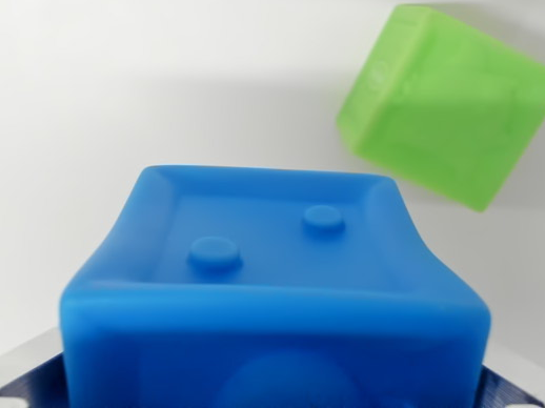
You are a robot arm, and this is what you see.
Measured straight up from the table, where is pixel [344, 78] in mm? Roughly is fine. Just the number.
0
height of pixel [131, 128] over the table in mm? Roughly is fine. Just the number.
0
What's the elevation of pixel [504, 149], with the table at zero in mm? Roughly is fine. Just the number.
53
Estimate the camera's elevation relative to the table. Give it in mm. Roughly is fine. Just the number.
232
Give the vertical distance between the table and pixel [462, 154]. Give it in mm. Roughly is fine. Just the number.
52
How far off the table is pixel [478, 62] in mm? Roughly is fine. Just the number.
52
